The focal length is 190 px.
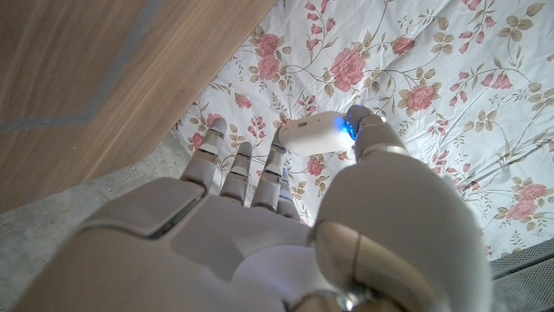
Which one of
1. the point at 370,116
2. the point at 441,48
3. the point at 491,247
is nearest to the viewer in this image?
the point at 370,116

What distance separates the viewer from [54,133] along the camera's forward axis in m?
0.27

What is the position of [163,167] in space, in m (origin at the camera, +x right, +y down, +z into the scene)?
(-0.383, 0.015, 0.627)

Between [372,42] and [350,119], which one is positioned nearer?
[350,119]

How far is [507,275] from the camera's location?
1.02 meters

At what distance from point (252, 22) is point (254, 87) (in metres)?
0.14

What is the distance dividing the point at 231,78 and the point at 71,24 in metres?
0.34

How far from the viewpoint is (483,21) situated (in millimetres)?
390

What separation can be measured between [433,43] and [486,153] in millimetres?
281

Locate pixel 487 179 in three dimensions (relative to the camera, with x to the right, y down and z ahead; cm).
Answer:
(52.0, 4.0, 48.2)

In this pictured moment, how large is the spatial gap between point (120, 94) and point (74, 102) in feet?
0.19

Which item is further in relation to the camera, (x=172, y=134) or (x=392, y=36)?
(x=172, y=134)

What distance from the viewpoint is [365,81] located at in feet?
1.53

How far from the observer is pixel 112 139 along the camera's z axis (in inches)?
14.96

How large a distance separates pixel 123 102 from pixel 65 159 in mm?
137

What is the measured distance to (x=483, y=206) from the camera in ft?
1.65

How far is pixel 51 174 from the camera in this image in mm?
331

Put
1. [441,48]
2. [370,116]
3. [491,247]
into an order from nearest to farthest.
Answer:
[370,116]
[441,48]
[491,247]

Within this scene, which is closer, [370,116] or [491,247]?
[370,116]

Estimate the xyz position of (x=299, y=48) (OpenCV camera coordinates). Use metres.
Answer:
(0.045, -0.252, 0.461)

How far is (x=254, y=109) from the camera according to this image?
531 millimetres

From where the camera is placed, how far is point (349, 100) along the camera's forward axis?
483 mm

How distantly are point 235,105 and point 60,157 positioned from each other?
0.35m
